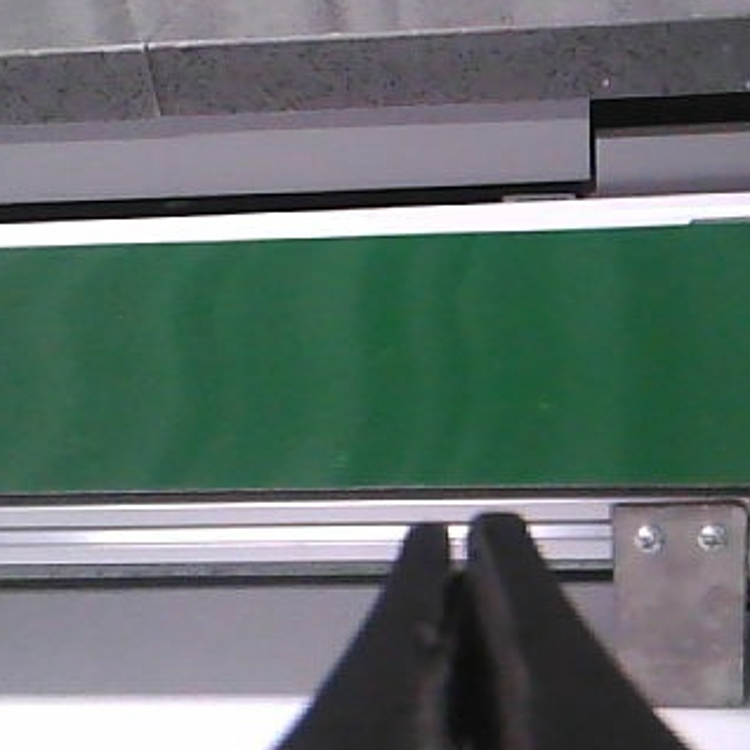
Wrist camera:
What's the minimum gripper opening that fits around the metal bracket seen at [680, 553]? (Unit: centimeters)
3.1
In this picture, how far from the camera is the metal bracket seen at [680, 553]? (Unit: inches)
11.1
